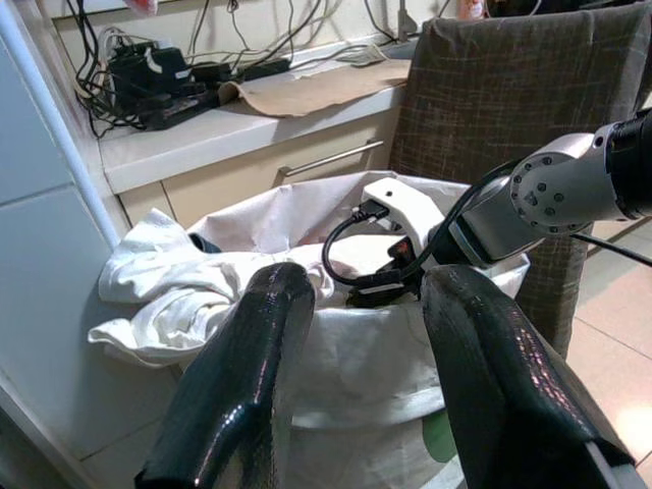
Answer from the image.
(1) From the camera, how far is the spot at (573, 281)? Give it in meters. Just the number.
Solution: 0.525
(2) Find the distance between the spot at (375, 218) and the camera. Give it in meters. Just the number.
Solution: 0.339
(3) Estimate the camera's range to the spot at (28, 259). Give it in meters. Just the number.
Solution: 0.317
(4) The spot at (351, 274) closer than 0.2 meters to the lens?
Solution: Nope.
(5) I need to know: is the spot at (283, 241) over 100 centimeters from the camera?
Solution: Nope.
